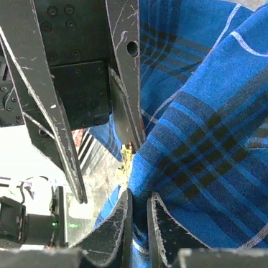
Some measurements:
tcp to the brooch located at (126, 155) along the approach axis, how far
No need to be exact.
3 centimetres more.
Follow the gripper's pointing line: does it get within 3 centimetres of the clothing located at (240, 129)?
nope
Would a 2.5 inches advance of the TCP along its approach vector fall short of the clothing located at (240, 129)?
nope
